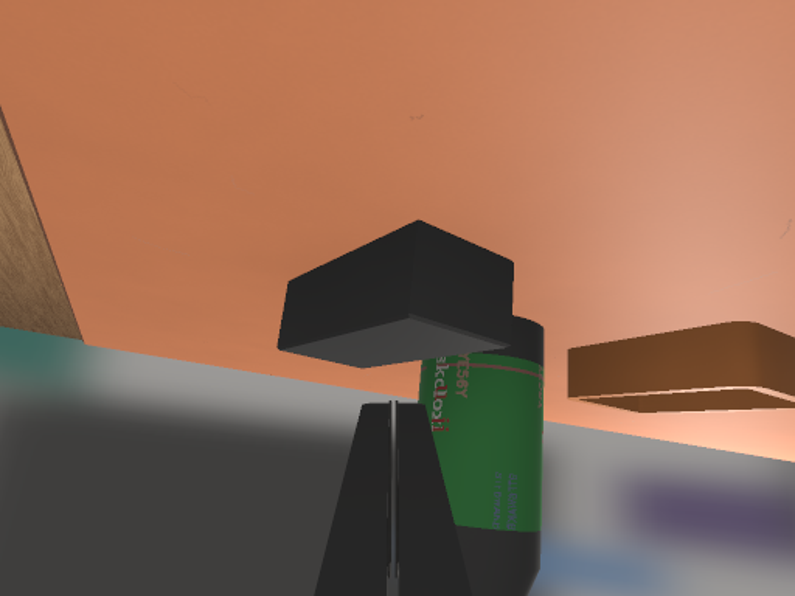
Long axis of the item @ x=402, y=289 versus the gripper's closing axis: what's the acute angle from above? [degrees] 53°
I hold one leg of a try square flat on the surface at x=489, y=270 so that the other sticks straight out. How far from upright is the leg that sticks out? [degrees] 90°
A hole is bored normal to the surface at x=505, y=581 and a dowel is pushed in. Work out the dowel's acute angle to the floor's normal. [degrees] 66°
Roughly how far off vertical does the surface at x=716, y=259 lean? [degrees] 90°
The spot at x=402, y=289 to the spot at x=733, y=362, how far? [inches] 5 inches
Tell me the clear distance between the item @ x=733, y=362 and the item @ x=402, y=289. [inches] 3 inches
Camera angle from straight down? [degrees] 73°
